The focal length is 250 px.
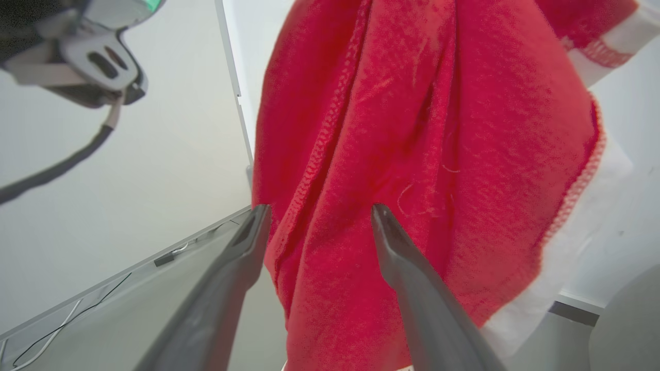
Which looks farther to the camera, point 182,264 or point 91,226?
point 182,264

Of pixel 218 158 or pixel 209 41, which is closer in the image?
pixel 209 41

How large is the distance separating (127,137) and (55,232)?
0.273 m

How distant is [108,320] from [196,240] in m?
0.312

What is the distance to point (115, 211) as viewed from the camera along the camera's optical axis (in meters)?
0.619

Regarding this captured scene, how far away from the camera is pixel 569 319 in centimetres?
54.6

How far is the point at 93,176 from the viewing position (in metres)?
0.568

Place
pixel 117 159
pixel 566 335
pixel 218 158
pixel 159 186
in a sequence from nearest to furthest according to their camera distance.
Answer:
pixel 566 335
pixel 117 159
pixel 159 186
pixel 218 158

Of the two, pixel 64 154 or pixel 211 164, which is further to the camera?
pixel 211 164

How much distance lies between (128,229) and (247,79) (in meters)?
0.545

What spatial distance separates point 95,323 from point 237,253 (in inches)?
33.56

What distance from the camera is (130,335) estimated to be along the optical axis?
1.942ft

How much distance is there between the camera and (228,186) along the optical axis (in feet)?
2.772

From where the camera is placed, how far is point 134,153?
0.618m

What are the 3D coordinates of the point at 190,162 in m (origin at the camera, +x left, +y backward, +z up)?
(0.412, -0.727, 0.129)

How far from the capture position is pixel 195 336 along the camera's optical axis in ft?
0.197

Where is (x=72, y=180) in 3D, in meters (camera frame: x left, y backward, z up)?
(0.591, -0.545, 0.061)

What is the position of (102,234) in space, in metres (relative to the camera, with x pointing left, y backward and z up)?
(0.578, -0.613, -0.072)

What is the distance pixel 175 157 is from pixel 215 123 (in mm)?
154

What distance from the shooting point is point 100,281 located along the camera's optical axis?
63.7cm

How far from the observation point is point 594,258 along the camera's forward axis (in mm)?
479

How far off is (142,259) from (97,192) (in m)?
0.226

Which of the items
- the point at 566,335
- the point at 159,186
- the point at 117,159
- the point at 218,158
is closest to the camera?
the point at 566,335
